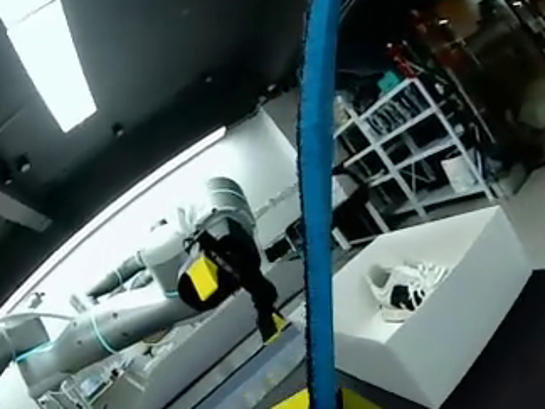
<question>Give the depth of the surface at x=443, y=260 relative to the camera.
A. 0.9 feet
B. 1.4 feet
C. 2.1 feet</question>
<answer>C. 2.1 feet</answer>
<question>Of the surface at x=276, y=96 and the surface at x=461, y=143, which has the smaller depth?
A. the surface at x=276, y=96
B. the surface at x=461, y=143</question>
<answer>B. the surface at x=461, y=143</answer>
<question>What's the distance to the surface at x=396, y=37 from the camera position?
A. 1.9 feet
B. 10.2 feet
C. 3.4 feet
D. 5.9 feet</question>
<answer>B. 10.2 feet</answer>
<question>How far from the surface at x=276, y=96 is the surface at x=458, y=241?
A. 16.8 feet
B. 9.2 feet</question>
<answer>A. 16.8 feet</answer>
